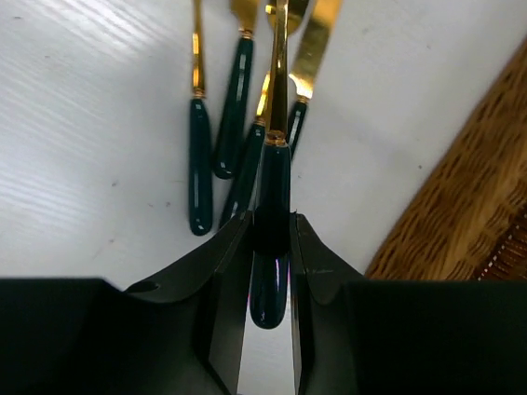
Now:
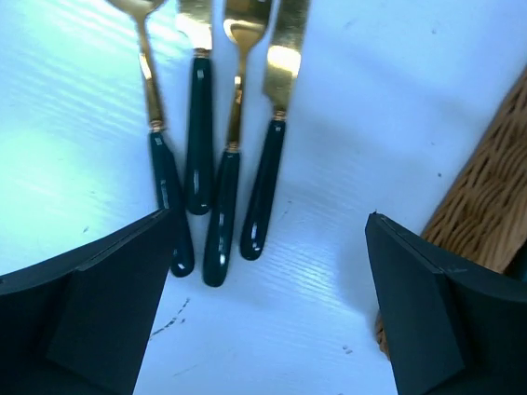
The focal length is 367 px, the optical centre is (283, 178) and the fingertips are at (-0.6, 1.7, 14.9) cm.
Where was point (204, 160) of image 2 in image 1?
[236, 130]
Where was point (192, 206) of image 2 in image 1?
[218, 171]
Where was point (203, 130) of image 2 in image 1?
[238, 104]
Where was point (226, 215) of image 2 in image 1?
[246, 186]
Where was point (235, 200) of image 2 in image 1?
[256, 171]
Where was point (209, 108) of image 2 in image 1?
[246, 85]
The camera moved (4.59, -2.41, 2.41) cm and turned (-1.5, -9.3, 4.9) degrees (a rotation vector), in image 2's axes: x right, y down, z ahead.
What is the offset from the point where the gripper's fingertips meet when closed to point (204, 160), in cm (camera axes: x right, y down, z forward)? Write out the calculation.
Match in image 1: (236, 130)
Lens distortion: small
Corrected for the turn = (236, 130) rotated by (1.5, 9.3, -4.9) degrees = (291, 122)
Disparity in x = 291 - 204 = 87 px
Pixels from centre = 291 - 283 = 8 px
Depth = (focal length × move right - pixels from centre × move ahead) / disparity = (367 × 4.59 - 8 × 2.41) / 87 = (1684.53 - 19.28) / 87 = 1665.25 / 87 = 19.1 cm
Right of the camera = (x - centre x) × depth / focal length = (204 - 283) × 19.1 / 367 = -4.1 cm
Down from the camera = (y - centre y) × depth / focal length = (160 - 178) × 19.1 / 367 = -0.9 cm
Offset = (right, down, depth) - fingertips = (-4.1, -0.9, 19.1) - (-0.6, 1.7, 14.9) = (-3.5, -2.6, 4.2) cm
Between the fingers? no
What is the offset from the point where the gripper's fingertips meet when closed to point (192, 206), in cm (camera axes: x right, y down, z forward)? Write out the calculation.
Match in image 1: (218, 171)
Lens distortion: small
Corrected for the turn = (218, 171) rotated by (1.5, 9.3, -4.9) degrees = (277, 165)
Disparity in x = 277 - 192 = 85 px
Pixels from centre = 277 - 283 = -6 px
Depth = (focal length × move right - pixels from centre × move ahead) / disparity = (367 × 4.59 - (-6) × 2.41) / 85 = (1684.53 - (-14.46)) / 85 = 1698.99 / 85 = 20.0 cm
Right of the camera = (x - centre x) × depth / focal length = (192 - 283) × 20.0 / 367 = -5.0 cm
Down from the camera = (y - centre y) × depth / focal length = (206 - 178) × 20.0 / 367 = 1.5 cm
Offset = (right, down, depth) - fingertips = (-5.0, 1.5, 20.0) - (-0.6, 1.7, 14.9) = (-4.4, -0.2, 5.1) cm
Between the fingers? no
